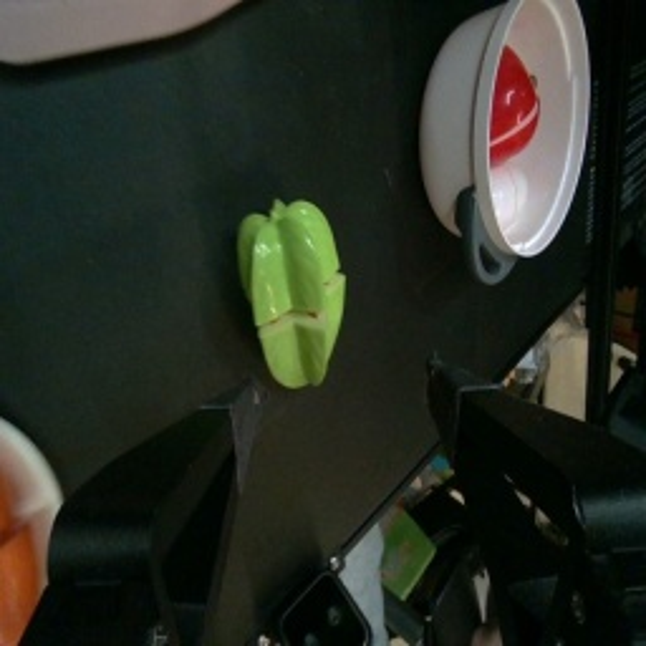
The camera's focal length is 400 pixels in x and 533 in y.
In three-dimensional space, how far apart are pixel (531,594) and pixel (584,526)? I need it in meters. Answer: 0.037 meters
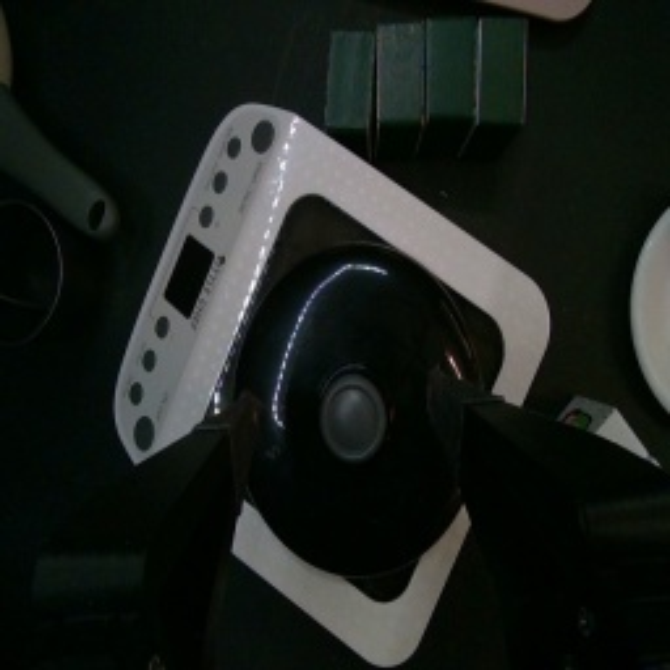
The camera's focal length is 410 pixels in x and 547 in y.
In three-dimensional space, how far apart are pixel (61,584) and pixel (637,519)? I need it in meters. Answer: 0.100 meters
